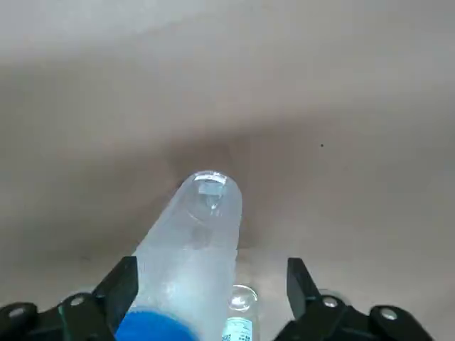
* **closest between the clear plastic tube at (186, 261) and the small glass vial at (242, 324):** clear plastic tube
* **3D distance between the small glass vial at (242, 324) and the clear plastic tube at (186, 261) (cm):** 22.5
